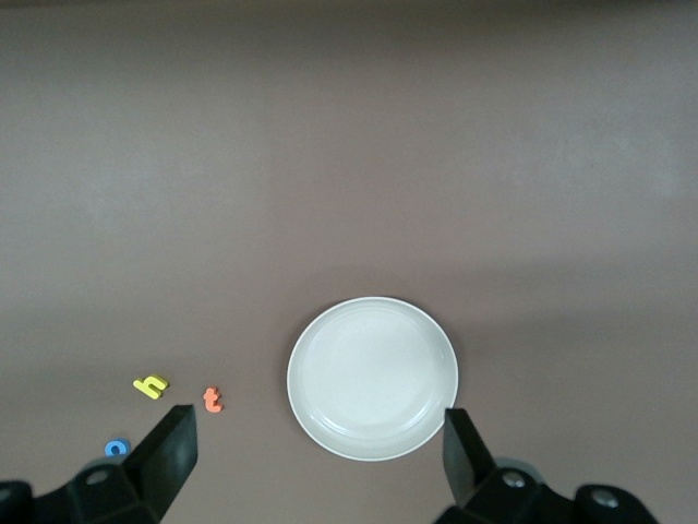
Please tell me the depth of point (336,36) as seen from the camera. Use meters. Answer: Its depth is about 0.465 meters.
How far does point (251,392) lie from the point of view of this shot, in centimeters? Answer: Roughly 50.8 centimeters.
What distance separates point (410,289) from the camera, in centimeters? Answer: Roughly 49.9 centimeters from the viewpoint.
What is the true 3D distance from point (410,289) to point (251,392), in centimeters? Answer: Roughly 22.8 centimeters in a straight line.
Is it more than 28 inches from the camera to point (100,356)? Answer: no
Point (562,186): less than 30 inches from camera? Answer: yes
